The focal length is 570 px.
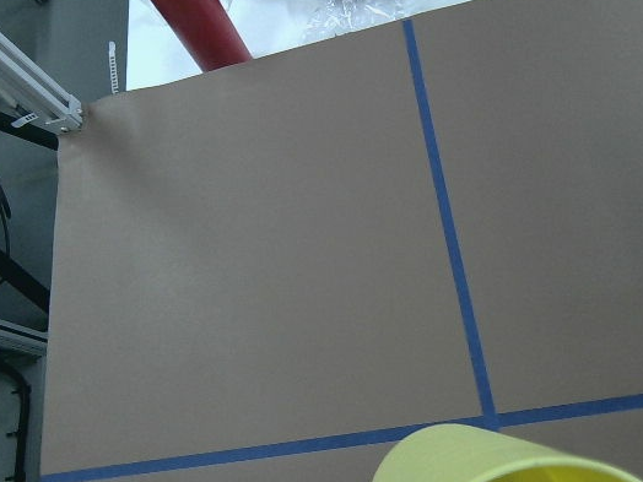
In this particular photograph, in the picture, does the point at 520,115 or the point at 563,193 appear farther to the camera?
the point at 520,115

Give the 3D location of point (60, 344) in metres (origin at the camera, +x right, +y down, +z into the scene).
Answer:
(-0.248, 0.098, 0.547)

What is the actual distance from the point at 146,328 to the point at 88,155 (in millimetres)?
218

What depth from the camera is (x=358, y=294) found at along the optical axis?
19.03 inches

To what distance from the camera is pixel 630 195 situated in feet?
1.49

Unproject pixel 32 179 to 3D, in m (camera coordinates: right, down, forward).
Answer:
(-0.899, -0.190, 1.807)

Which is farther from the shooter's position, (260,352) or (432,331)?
(260,352)

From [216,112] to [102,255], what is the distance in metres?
0.19

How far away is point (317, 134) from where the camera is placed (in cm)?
55.6

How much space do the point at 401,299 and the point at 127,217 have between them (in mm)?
292

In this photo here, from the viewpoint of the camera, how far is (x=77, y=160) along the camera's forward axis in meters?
0.63

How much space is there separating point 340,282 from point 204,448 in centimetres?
17.8

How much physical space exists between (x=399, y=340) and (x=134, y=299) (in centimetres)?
25.4

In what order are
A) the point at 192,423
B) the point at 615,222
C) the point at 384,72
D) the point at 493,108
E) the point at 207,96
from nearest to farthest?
the point at 615,222
the point at 192,423
the point at 493,108
the point at 384,72
the point at 207,96

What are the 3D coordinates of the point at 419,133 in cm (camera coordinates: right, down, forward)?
(9.0, -9.9, 52.6)

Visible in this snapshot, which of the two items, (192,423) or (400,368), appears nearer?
(400,368)

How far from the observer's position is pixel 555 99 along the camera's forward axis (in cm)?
50.1

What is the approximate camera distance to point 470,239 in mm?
475

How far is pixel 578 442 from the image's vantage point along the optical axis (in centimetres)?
39.8

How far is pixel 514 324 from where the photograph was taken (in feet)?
1.44

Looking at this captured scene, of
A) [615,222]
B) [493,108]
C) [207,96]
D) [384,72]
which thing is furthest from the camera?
[207,96]

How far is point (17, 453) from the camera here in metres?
1.31

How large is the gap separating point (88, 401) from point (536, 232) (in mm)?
418
